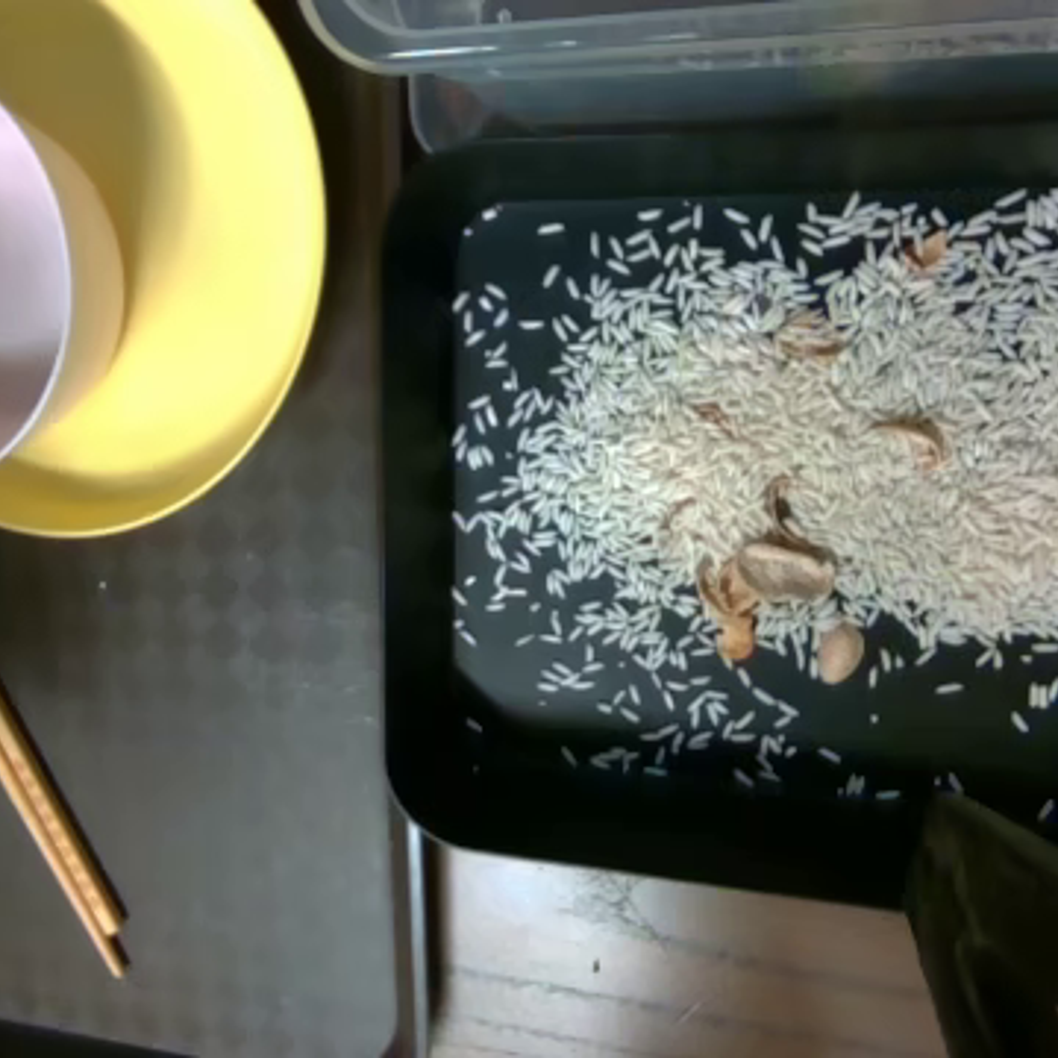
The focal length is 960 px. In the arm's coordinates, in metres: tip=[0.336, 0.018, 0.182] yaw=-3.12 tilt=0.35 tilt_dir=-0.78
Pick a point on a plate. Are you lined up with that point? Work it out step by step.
Plate: pixel (189, 142)
Going straight down, the gripper lands at: (592, 533)
Error right in the image ~ -0.122 m
Error up in the image ~ 0.112 m
Image right, in the arm's axes = (cos(yaw), sin(yaw)) = (cos(-3.12), sin(-3.12)) = (-1.000, -0.022)
Image up, in the arm's axes = (-sin(yaw), cos(yaw)) = (0.022, -1.000)
Move = error right * image right + error up * image up = -0.122 * (-1.000, -0.022) + 0.112 * (0.022, -1.000) = (0.124, -0.109) m
Target = tip + move = (0.336, 0.018) + (0.124, -0.109) = (0.460, -0.091) m
Distance to move = sqrt(0.124**2 + (-0.109)**2) = 0.165 m
Lined up (within 0.02 m)? 0.165 >= 0.02, so no
